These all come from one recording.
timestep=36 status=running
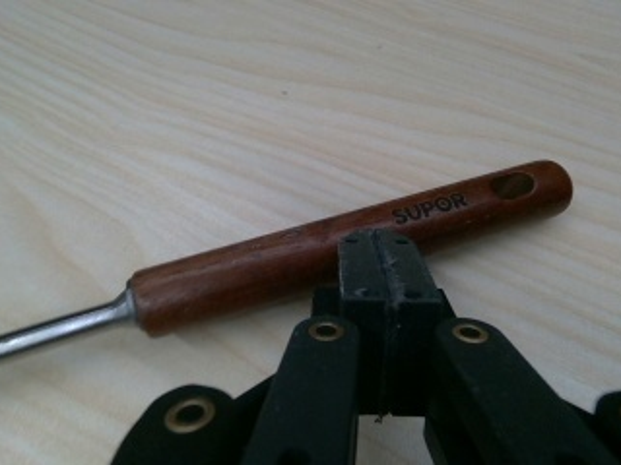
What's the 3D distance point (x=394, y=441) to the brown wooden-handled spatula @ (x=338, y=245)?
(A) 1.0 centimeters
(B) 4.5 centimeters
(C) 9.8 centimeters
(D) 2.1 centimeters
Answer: B
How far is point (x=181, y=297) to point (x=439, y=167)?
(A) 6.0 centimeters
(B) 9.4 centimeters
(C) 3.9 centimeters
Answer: B
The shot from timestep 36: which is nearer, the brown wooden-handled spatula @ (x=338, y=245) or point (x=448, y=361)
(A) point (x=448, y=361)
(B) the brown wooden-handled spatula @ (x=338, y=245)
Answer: A
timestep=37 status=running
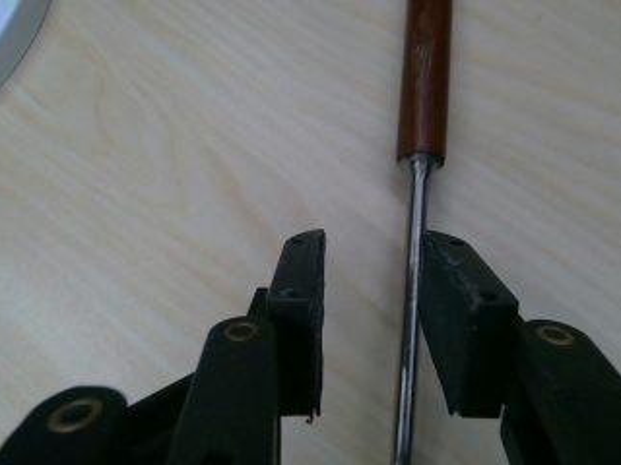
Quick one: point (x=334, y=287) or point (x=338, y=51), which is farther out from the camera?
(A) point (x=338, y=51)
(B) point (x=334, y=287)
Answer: A
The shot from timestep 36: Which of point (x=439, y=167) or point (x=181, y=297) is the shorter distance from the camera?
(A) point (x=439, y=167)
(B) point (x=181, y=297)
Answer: B
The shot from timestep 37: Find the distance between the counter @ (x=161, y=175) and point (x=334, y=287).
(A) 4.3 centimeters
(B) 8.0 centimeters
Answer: B
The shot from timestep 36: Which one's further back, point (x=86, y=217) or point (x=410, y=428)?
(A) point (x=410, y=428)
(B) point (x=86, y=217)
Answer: B
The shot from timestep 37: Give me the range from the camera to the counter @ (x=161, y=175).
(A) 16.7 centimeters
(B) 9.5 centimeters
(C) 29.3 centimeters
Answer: A
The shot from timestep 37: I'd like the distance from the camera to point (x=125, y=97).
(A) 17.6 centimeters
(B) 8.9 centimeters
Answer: A
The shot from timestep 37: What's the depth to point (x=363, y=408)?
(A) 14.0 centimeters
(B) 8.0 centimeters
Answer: A
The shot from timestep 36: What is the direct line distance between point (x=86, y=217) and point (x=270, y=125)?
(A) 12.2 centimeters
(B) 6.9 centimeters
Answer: B
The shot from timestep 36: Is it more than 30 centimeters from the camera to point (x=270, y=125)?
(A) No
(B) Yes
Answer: A
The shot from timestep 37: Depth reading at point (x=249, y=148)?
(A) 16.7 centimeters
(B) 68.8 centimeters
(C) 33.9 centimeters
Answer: A
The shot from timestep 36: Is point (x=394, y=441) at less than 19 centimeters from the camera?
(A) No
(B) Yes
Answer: B
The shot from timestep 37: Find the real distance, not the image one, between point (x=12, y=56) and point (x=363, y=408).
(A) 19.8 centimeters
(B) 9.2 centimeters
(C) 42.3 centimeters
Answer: A
